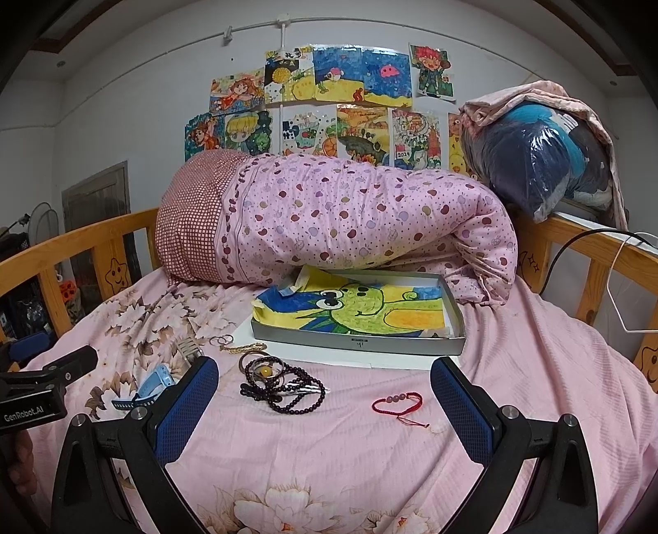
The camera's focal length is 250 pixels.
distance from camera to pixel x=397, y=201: 18.5 inches
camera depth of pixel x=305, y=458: 8.3 inches
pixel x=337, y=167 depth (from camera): 23.5 inches
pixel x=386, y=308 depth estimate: 19.1 inches
